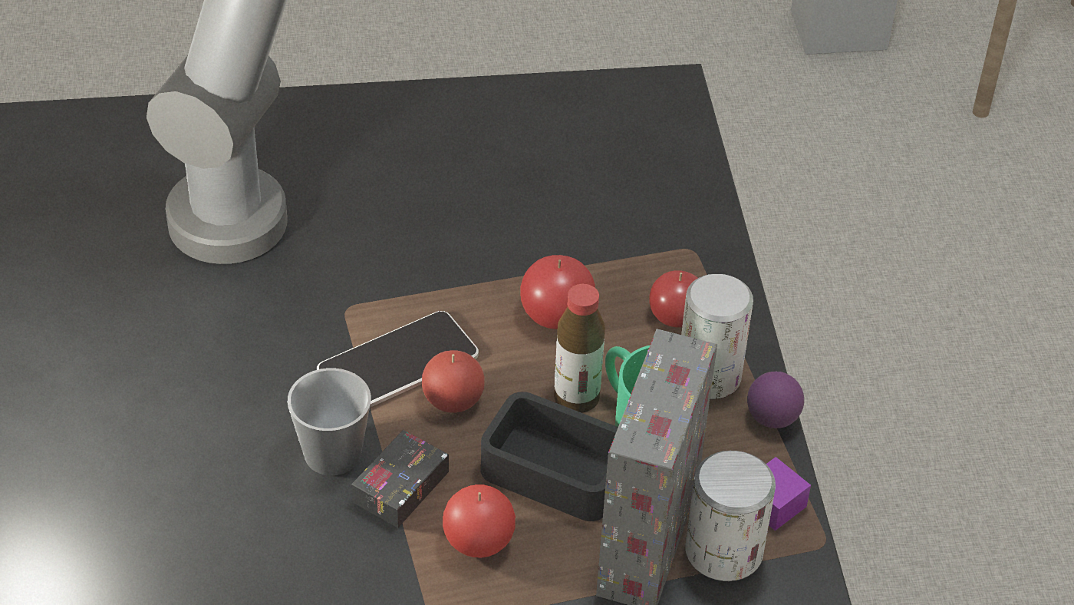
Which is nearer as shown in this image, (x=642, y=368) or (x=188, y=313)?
(x=642, y=368)

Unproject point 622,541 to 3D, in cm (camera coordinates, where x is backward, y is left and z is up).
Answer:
(-182.6, -7.7, -21.4)

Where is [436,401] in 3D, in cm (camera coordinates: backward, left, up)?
(-201.8, 9.9, -9.8)

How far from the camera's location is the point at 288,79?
136.66 inches

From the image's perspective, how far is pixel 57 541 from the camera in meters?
1.92

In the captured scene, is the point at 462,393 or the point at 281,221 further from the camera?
the point at 281,221

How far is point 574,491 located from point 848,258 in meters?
1.38

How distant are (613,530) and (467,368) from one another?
0.28m

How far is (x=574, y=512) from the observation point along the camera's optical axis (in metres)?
1.96

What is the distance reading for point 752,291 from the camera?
217.9 cm

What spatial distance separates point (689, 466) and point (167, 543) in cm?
49.8

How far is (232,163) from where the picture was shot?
211.6 centimetres

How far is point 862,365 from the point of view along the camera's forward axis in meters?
3.05

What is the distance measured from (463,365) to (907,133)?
5.270 feet

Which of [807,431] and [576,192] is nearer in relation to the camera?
[576,192]

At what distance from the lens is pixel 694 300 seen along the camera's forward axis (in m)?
2.00

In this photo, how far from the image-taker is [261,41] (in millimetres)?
1989
